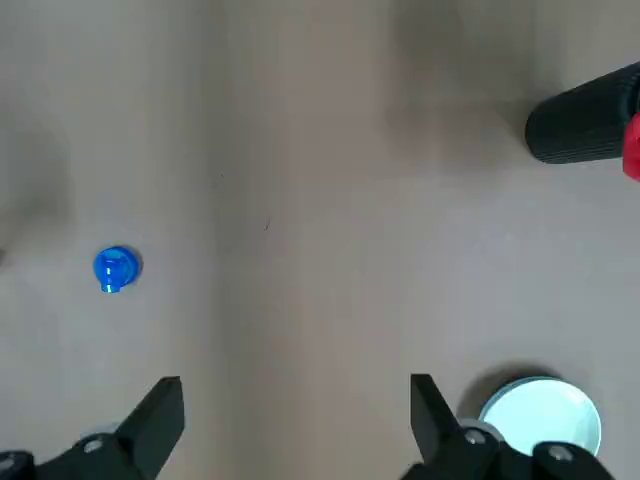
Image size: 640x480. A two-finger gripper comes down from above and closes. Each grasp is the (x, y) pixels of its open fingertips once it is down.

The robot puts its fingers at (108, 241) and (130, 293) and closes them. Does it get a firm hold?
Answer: Yes

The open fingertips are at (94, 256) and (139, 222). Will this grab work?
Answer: No

